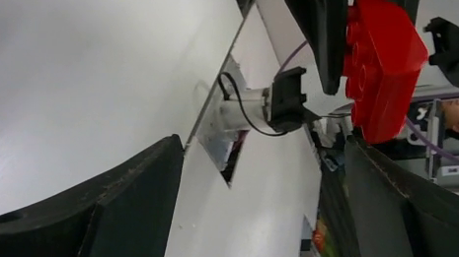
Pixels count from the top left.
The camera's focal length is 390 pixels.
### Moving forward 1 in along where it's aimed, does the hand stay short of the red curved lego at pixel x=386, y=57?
no

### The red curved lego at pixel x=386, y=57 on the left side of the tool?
no

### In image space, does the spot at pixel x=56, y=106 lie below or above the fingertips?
above

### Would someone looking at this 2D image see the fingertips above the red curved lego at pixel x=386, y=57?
no

